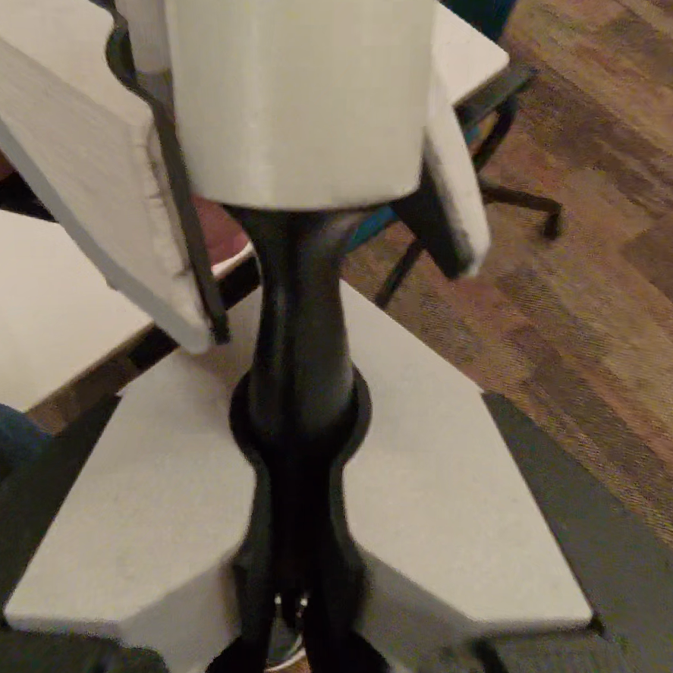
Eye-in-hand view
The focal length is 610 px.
Is pixel (343, 357) more distant from the camera than 3 centimeters? Write 1 for yes and 0 for no. 1
please estimate depth for pixel (118, 78) Estimated at 7.8 centimeters.
distance camera pixel (428, 474) About 8.2 centimeters.
From where the camera stands, is pixel (640, 193) or pixel (70, 658) closer? Pretty sure it's pixel (70, 658).
Work out how far pixel (633, 2) is from the camera's viewpoint. Roughly 163.0 centimeters from the viewpoint.
How far does pixel (665, 150) lie from the point of view of this shot? 145.7 centimeters from the camera.
